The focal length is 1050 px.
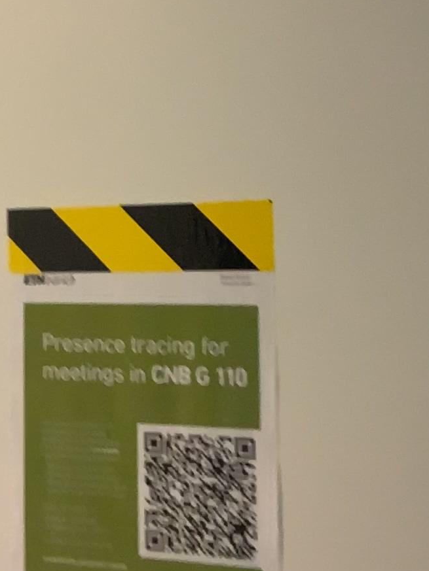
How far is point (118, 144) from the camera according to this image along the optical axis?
0.76m

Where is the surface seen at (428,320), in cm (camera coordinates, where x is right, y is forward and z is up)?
(14, 69, -2)

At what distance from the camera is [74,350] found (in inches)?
30.7

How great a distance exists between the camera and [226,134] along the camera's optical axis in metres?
0.73

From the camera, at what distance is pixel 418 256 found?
69 cm

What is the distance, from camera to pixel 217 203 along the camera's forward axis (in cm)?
74

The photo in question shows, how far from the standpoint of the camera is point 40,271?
78 centimetres

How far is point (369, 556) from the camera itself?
0.72m

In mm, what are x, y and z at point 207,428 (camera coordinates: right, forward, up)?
(-5, 752, -100)

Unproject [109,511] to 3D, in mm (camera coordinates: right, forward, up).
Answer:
(-77, 782, -164)

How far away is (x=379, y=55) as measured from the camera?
2.28 ft

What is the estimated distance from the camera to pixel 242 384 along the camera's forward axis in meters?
0.74
